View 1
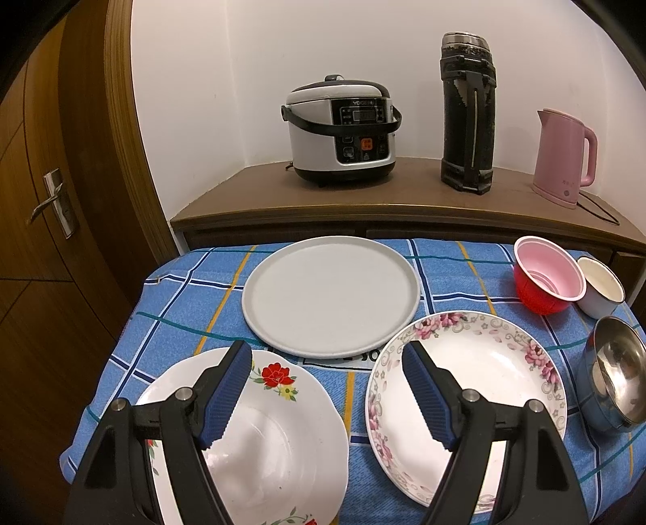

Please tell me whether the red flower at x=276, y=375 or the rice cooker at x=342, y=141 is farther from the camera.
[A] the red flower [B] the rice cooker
B
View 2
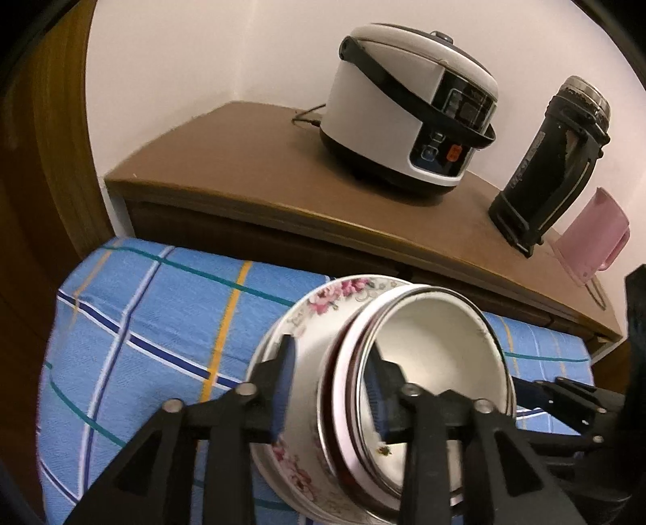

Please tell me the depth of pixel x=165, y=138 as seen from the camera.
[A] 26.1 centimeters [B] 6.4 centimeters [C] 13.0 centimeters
A
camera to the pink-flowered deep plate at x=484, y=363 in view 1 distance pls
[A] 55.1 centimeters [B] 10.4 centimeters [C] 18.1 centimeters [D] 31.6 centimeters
C
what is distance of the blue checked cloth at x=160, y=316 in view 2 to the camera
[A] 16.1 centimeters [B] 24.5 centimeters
A
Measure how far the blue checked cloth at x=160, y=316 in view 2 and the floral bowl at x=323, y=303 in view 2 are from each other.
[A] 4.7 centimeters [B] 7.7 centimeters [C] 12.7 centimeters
C
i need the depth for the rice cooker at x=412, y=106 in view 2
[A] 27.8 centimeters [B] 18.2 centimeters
B
